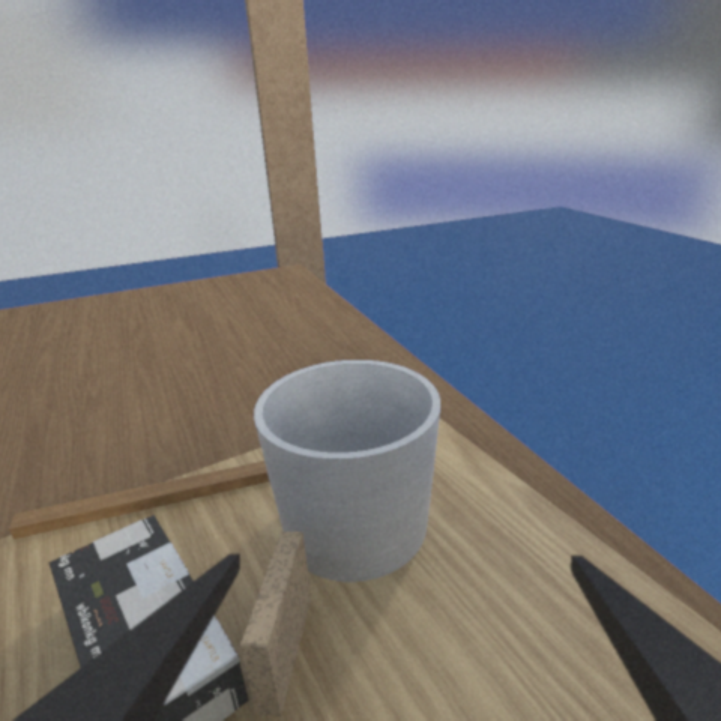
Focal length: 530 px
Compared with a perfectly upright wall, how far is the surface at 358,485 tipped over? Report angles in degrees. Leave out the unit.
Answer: 4
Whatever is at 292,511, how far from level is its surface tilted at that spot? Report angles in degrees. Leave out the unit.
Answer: 85
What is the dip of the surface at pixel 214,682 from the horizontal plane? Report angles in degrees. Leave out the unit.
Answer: 89
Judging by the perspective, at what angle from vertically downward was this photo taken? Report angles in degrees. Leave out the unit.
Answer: 63
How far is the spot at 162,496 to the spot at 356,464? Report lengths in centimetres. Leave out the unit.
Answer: 19.5
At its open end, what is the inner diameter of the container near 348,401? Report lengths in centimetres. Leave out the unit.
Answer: 10.6
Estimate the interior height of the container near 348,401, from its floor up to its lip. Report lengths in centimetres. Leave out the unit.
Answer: 9.6
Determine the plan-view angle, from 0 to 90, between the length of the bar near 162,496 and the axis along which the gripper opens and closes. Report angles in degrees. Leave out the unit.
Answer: 20
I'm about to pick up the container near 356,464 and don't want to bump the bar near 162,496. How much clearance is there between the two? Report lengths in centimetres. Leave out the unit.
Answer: 2.7
